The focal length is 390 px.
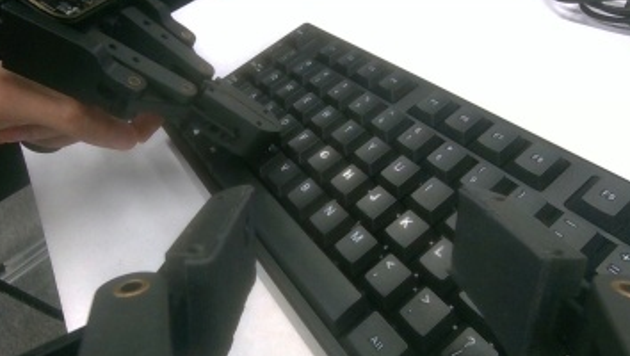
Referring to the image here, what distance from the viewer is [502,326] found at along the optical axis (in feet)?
0.254

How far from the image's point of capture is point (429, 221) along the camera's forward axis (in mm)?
157

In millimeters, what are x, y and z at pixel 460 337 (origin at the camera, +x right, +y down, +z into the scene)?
(47, 52, 124)

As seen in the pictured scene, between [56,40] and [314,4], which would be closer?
[56,40]

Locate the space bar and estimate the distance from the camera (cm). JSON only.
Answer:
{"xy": [299, 258], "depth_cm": 16.2}

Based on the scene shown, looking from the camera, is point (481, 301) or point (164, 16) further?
point (164, 16)

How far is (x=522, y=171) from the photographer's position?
0.157m

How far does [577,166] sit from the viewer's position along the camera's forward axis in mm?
154

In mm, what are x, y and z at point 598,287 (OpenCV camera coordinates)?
(47, 18, 62)

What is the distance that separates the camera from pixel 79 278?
21.1 cm

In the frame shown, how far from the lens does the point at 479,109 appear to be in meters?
0.186

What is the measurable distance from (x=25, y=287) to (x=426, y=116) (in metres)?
1.257

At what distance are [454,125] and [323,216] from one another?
0.075 meters

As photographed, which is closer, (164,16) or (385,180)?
(385,180)

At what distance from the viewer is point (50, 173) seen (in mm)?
280

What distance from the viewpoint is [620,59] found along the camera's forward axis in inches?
8.30

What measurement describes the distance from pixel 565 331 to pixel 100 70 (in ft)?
0.571

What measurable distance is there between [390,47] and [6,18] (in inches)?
8.40
